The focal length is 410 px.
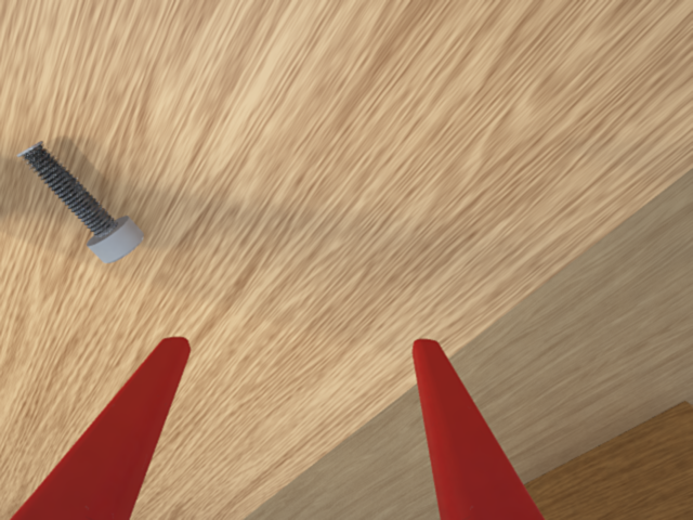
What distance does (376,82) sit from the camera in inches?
11.29

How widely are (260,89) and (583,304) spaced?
143.7cm

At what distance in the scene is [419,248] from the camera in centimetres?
36.9

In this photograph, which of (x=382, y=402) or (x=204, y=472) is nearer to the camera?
(x=382, y=402)

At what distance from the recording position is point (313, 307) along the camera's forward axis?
0.407m

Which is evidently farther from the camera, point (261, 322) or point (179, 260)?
point (261, 322)

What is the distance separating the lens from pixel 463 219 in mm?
352

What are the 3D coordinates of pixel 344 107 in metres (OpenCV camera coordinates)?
(-0.001, -0.109, 0.296)

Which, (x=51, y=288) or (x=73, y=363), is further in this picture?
(x=73, y=363)

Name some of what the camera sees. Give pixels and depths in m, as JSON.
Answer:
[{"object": "bolt", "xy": [87, 208], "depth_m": 0.310}]

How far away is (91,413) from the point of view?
1.645ft

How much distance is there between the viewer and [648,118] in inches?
11.98

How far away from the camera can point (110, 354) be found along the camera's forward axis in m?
0.442

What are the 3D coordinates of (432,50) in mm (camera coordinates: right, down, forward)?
(57, -139, 275)

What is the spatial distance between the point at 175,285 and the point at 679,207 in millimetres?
1386

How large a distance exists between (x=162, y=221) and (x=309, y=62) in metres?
0.178

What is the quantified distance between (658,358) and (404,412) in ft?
3.261

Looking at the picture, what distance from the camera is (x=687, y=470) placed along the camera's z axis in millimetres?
1612
